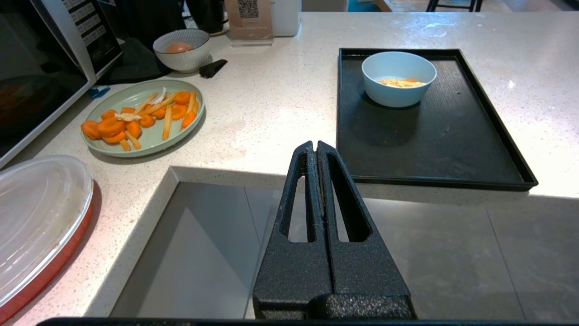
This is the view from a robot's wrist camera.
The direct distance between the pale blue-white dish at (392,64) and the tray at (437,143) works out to 182 mm.
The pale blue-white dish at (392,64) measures 121 mm across.
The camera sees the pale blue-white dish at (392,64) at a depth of 534 mm.
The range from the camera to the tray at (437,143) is 441 mm.
